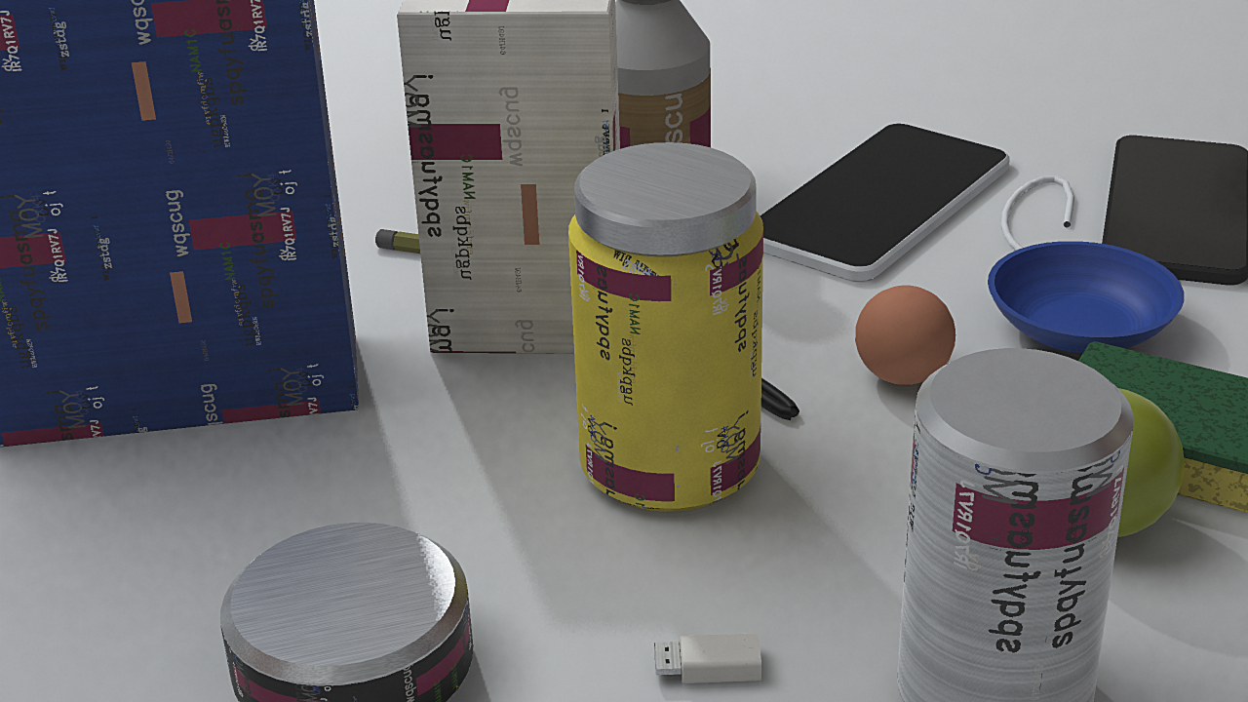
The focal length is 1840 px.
What's the depth of the jar at x=667, y=324 in this frame? Use cm. Answer: Somewhere near 67.0 centimeters.
Q: distance between the can at x=1011, y=528 and the box at x=504, y=160? Use cm. Answer: Roughly 30.8 centimeters in a straight line.
Say how much deeper the ball at x=905, y=334 sits than the can at x=1011, y=528. Use cm. Answer: About 21.6 centimeters further away.
Depth to the spot at pixel x=564, y=170, please. Use cm. Answer: Around 77.5 centimeters.
The spot at pixel x=408, y=59: less than 60 centimeters from camera? True or false? Answer: False
Of the spot at pixel x=62, y=184 and the spot at pixel x=968, y=490, which is a longer way from the camera? Answer: The spot at pixel x=62, y=184.
Can you tell how far the box at x=504, y=160 is from the camera? Use cm. Answer: Close to 77.4 centimeters.
